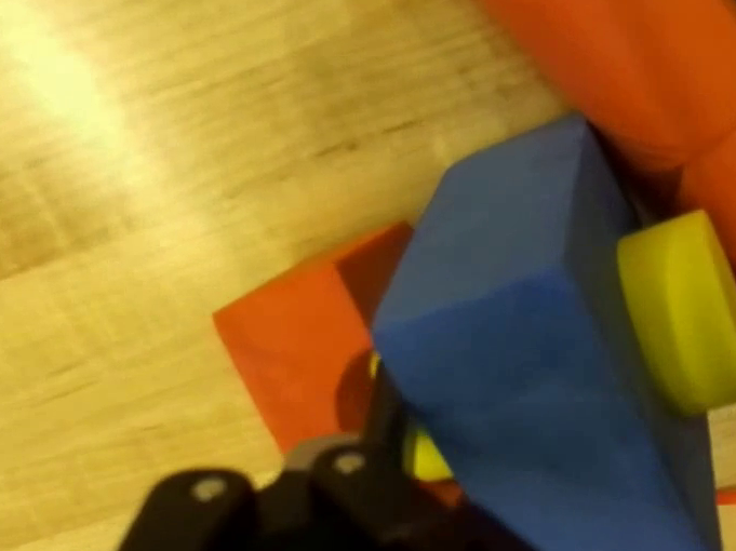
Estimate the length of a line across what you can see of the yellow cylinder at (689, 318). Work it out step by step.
True size ≈ 3.8 cm
Edges: (657, 224), (720, 407)
Size in pixels = √((720 − 657)² + (407 − 224)²) = 194 px
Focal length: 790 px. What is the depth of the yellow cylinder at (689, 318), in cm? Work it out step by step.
Depth = focal length × true size / size in pixels = 790 × 3.8 / 194 = 15.5 cm
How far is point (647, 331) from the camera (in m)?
0.15
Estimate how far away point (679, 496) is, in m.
0.14
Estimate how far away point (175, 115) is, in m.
0.20
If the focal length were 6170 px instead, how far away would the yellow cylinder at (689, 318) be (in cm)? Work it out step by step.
Depth = focal length × true size / size in pixels = 6170 × 3.8 / 194 = 120.9 cm
